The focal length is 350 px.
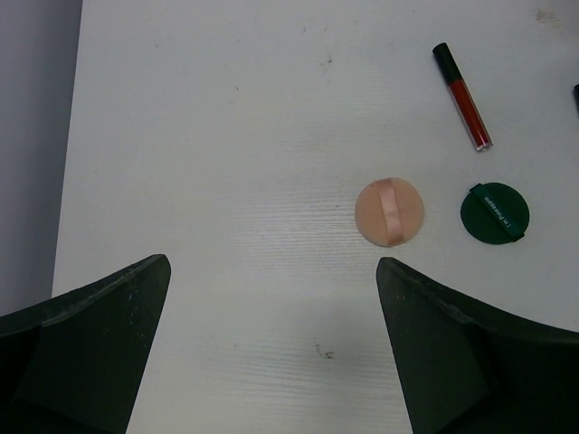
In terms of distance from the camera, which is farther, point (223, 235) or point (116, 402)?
point (223, 235)

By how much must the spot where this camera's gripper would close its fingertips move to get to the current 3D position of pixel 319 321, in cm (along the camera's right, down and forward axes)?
(3.5, 6.9, 15.8)

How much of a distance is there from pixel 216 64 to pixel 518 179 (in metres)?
0.304

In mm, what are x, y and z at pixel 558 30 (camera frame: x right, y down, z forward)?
(238, -169, 306)

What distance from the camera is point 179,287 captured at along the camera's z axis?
0.335 m

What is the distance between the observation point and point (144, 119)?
1.210 feet

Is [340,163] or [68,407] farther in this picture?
[340,163]

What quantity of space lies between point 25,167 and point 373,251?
0.376m

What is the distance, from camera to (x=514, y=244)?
28.8 centimetres

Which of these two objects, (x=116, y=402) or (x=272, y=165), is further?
(x=272, y=165)

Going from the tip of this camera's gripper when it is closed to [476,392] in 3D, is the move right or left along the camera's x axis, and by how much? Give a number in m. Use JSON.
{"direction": "right", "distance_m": 0.045}

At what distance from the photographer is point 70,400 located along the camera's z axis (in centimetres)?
8.3

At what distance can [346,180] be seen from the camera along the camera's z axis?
321mm

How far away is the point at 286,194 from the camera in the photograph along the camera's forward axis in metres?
0.329

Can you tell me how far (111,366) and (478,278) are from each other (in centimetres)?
28.0

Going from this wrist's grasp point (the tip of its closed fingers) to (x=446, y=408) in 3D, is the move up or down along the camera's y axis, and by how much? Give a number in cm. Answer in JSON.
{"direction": "down", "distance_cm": 2.9}

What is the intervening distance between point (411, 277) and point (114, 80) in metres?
0.393

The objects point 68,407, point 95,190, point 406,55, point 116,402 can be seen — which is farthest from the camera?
point 95,190

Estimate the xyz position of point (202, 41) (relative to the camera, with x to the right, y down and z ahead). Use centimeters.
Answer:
(-8.9, -19.2, 37.0)

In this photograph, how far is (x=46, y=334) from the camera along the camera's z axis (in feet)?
0.245

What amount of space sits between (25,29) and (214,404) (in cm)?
44.2

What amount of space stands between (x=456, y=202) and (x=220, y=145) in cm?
22.4

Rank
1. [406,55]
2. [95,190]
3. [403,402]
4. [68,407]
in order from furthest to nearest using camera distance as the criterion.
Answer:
[95,190], [406,55], [403,402], [68,407]

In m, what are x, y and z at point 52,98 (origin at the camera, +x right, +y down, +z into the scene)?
(-0.272, -0.145, 0.405)

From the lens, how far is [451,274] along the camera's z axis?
0.293 metres

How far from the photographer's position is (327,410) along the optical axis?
296mm

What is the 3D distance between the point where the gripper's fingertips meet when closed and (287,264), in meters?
0.171
